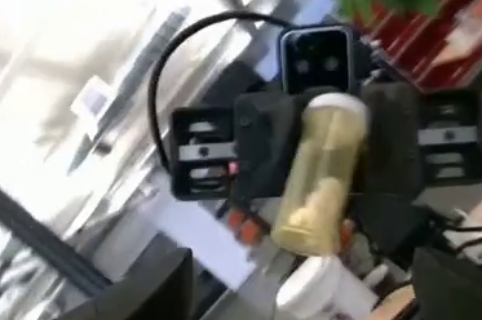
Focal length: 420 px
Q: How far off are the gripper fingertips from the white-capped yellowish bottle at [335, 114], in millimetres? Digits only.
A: 84
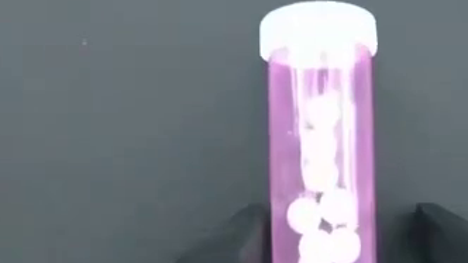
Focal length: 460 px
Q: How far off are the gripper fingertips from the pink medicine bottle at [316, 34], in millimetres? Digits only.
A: 44
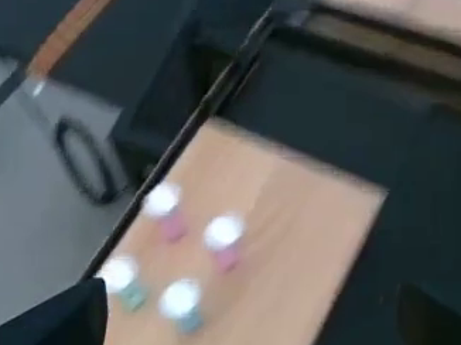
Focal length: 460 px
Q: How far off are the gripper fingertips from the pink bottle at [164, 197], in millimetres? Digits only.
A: 282
